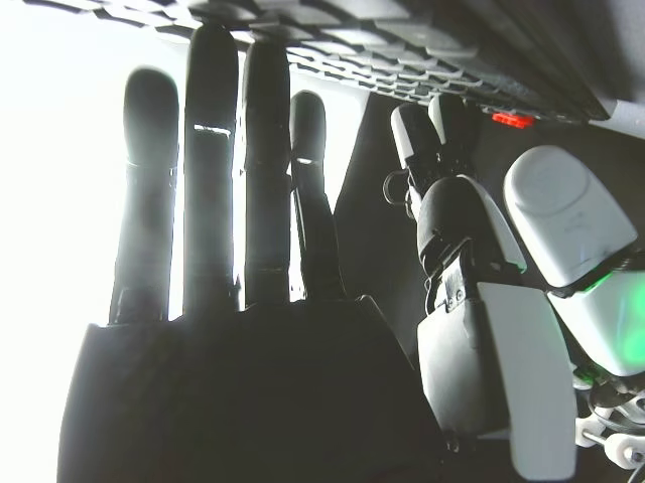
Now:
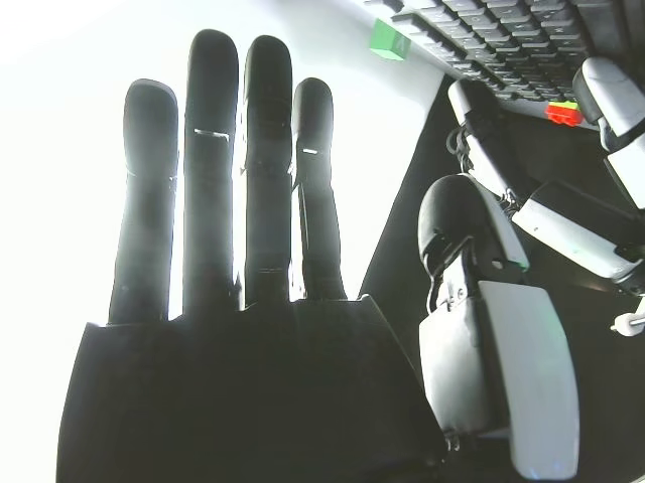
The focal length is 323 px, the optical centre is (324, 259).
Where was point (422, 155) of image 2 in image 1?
[361, 157]
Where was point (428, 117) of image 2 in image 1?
[365, 112]
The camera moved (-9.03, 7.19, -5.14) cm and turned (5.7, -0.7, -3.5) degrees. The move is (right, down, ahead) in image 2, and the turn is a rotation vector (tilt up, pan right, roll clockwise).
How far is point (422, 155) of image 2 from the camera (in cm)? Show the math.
In image 1: (361, 157)
Lens distortion: small
Without the rotation = (361, 157) rotated by (-5.7, 0.7, 3.5) degrees = (369, 194)
Shift in x = 369 - 422 = -53 px
Pixels from centre = 369 - 324 = 45 px
Depth = (focal length × move right - pixels from centre × move ahead) / shift = (323 × (-9.03) - 45 × (-5.14)) / (-53) = (-2916.69 - (-231.3)) / (-53) = -2685.39 / (-53) = 50.7 cm
